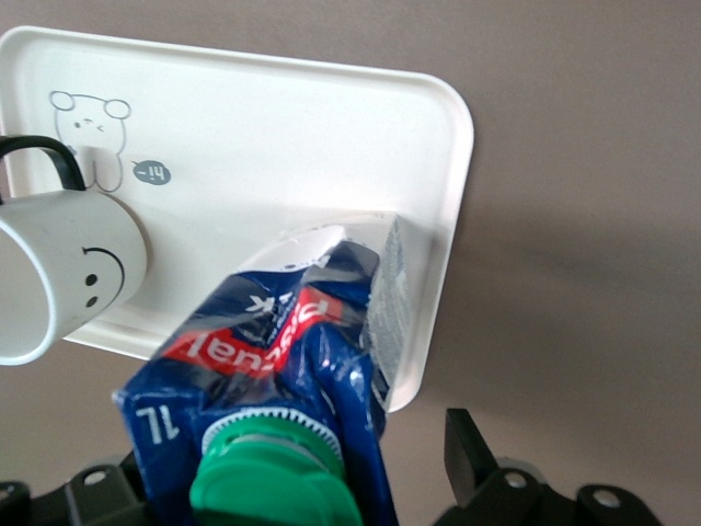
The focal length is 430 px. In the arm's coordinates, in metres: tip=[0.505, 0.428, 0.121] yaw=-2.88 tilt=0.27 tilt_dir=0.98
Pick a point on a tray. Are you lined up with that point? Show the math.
Tray: pixel (227, 150)
Going straight down, the gripper lands at: (373, 300)
Gap right in the picture ≈ -0.095 m
Gap up in the picture ≈ 0.097 m
Picture right, in the arm's axes = (cos(yaw), sin(yaw)) = (cos(-2.88), sin(-2.88)) = (-0.966, -0.259)
Picture up, in the arm's axes = (-sin(yaw), cos(yaw)) = (0.259, -0.966)
Move = gap right × picture right + gap up × picture up = -0.095 × (-0.966, -0.259) + 0.097 × (0.259, -0.966) = (0.117, -0.069) m
Goal = tip + move = (0.505, 0.428) + (0.117, -0.069) = (0.622, 0.359) m
Distance to move = √(0.117² + (-0.069)²) = 0.136 m
Lined up (within 0.02 m)? 0.136 ≥ 0.02, so no
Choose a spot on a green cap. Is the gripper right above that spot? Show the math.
Green cap: pixel (268, 471)
Going straight down, the gripper lands at: (373, 300)
Gap right in the picture ≈ 0.008 m (measured parallel to the ground, though from here the point appears left of the landing spot)
Gap up in the picture ≈ 0.041 m (measured parallel to the ground, though from here the point appears below the landing spot)
Picture right, in the arm's axes = (cos(yaw), sin(yaw)) = (cos(-2.88), sin(-2.88)) = (-0.966, -0.259)
Picture up, in the arm's axes = (-sin(yaw), cos(yaw)) = (0.259, -0.966)
Move = gap right × picture right + gap up × picture up = 0.008 × (-0.966, -0.259) + 0.041 × (0.259, -0.966) = (0.003, -0.042) m
Goal = tip + move = (0.505, 0.428) + (0.003, -0.042) = (0.508, 0.386) m
Distance to move = √(0.003² + (-0.042)²) = 0.042 m
Lined up (within 0.02 m)? 0.042 ≥ 0.02, so no
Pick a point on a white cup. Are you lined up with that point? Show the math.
White cup: pixel (71, 246)
Going straight down, the gripper lands at: (373, 300)
Gap right in the picture ≈ -0.164 m
Gap up in the picture ≈ 0.047 m
Picture right, in the arm's axes = (cos(yaw), sin(yaw)) = (cos(-2.88), sin(-2.88)) = (-0.966, -0.259)
Picture up, in the arm's axes = (-sin(yaw), cos(yaw)) = (0.259, -0.966)
Move = gap right × picture right + gap up × picture up = -0.164 × (-0.966, -0.259) + 0.047 × (0.259, -0.966) = (0.171, -0.003) m
Goal = tip + move = (0.505, 0.428) + (0.171, -0.003) = (0.676, 0.425) m
Distance to move = √(0.171² + (-0.003)²) = 0.171 m
Lined up (within 0.02 m)? 0.171 ≥ 0.02, so no
